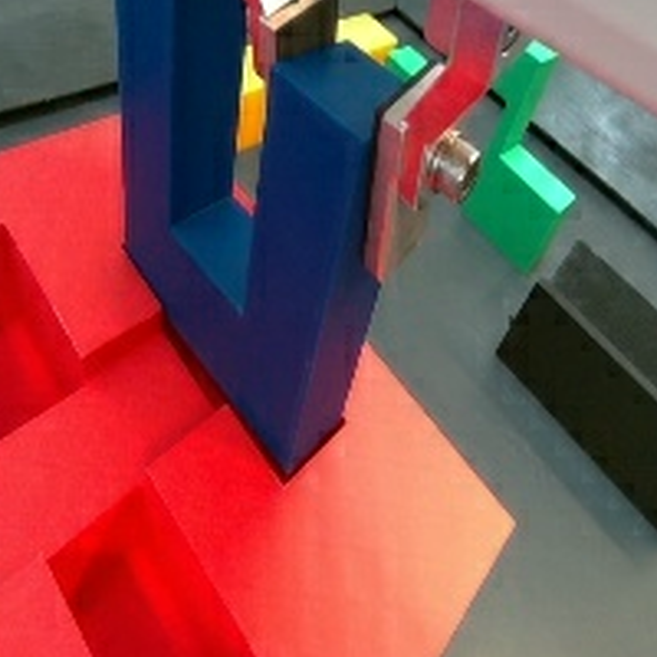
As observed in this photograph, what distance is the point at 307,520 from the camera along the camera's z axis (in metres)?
0.17

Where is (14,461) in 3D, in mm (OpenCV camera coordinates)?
(-103, 33, 165)

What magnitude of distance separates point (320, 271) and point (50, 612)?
10.1 centimetres

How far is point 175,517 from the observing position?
0.16 m

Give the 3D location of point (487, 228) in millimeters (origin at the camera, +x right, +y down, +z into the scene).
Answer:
(117, -56, 382)

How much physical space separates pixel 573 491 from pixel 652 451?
0.04 m

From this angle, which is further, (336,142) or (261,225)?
(261,225)

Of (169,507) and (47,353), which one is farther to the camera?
(47,353)

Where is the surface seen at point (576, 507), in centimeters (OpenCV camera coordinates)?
(13.2, 7.1, 28.0)

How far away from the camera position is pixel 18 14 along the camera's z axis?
11.83 inches

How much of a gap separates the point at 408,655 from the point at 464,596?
2.7cm

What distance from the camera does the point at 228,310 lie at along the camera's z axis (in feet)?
0.56

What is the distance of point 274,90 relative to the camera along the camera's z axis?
0.13 m

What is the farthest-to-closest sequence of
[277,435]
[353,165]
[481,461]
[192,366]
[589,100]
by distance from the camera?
[589,100] → [481,461] → [192,366] → [277,435] → [353,165]

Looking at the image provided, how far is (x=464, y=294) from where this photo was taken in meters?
0.34

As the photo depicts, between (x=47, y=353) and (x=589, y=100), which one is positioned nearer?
(x=47, y=353)

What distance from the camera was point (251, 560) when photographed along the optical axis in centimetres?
16.2

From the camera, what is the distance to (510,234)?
0.37 meters

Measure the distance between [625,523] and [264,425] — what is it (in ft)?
0.71

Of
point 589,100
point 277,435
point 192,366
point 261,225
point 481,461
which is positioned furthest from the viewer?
point 589,100

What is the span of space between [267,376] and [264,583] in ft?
0.16

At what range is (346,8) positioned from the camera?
1.635ft

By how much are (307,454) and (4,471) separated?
0.328ft
